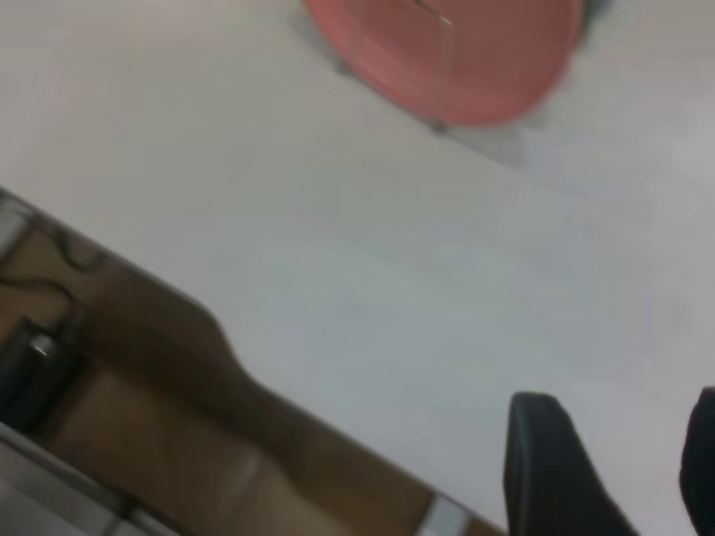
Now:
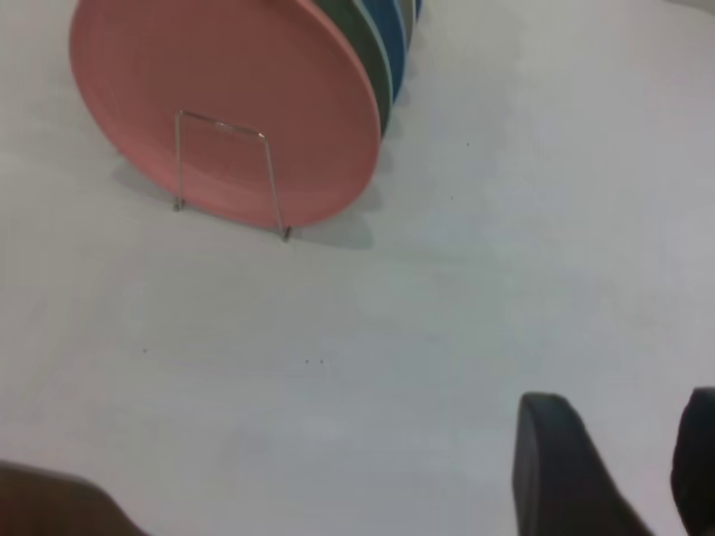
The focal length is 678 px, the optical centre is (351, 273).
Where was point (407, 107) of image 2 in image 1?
[609, 25]
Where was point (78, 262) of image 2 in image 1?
[236, 102]
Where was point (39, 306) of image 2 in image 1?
[192, 135]
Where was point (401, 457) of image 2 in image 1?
[485, 381]
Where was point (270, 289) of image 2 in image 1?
[408, 182]
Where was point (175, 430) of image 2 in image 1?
[285, 288]
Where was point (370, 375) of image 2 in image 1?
[479, 295]
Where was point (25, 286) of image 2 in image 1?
[184, 111]
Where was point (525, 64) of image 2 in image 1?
out of view
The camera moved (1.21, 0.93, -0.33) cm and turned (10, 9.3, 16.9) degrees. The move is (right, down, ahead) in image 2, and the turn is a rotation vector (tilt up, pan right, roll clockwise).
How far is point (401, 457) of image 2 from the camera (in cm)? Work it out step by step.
Match in image 1: (485, 381)
Lens distortion: small
With the camera's turn undone = (485, 381) rotated by (-10, -9.3, -16.9) degrees = (421, 473)
Shift in x = 421 - 401 = 20 px
Pixels from centre = 421 - 351 = 70 px
Depth = (focal length * move right - pixels from centre * move ahead) / shift = (678 * 1.21 - 70 * (-0.33)) / 20 = (820.38 - (-23.1)) / 20 = 843.48 / 20 = 42.2 cm
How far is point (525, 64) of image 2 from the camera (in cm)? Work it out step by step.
Match in image 1: out of view, so can't triangulate
Estimated depth ~ 62.2 cm
